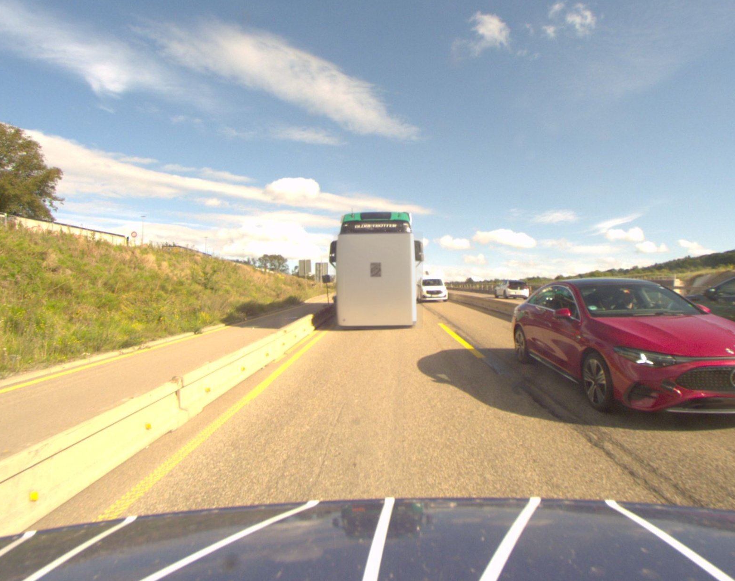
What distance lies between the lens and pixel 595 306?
22.9 feet

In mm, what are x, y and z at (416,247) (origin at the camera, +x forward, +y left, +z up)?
(14087, -1682, 1433)

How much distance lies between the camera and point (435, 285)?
1163 inches

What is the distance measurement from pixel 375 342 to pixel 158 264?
18.7 m

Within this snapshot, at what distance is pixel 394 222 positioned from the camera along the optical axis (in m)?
13.4

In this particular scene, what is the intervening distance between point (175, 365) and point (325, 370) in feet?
11.2

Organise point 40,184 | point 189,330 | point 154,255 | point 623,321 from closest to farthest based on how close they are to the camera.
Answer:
point 623,321
point 189,330
point 154,255
point 40,184

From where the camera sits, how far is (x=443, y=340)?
11.3m

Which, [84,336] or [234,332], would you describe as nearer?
[84,336]

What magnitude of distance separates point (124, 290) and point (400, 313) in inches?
484

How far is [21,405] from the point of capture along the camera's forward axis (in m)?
6.59

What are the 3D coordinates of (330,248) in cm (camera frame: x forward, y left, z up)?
(1347, 108, 133)

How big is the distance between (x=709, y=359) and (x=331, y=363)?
629 centimetres

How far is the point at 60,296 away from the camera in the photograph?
1473 centimetres

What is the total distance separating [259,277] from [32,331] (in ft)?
122

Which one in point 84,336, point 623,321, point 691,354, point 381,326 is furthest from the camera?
point 381,326

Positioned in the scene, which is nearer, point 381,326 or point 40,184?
point 381,326

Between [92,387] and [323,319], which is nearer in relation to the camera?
[92,387]

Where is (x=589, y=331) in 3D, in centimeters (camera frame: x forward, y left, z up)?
(548, -294, -53)

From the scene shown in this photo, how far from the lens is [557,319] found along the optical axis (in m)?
6.18

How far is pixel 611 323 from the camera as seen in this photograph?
569 cm

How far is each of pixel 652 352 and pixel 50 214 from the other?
52.1 m

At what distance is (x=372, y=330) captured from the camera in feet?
45.6
